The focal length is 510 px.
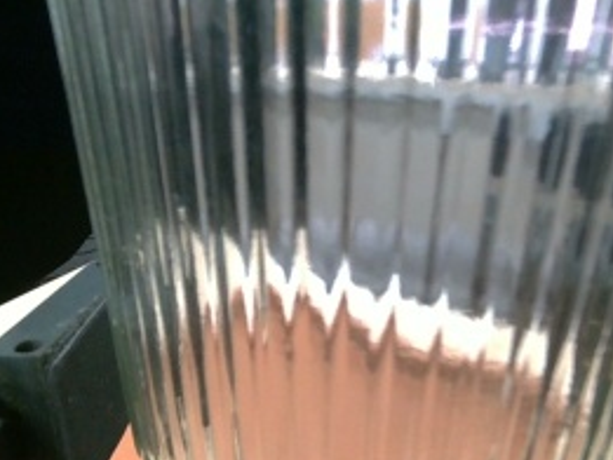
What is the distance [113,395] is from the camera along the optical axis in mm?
79

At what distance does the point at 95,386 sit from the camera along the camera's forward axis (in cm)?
7.4

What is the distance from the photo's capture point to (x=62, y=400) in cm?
6.7

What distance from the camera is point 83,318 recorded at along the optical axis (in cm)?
7.3

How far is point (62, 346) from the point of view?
2.66 inches

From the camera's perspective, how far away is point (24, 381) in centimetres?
6.5

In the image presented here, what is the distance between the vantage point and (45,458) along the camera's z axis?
0.225ft
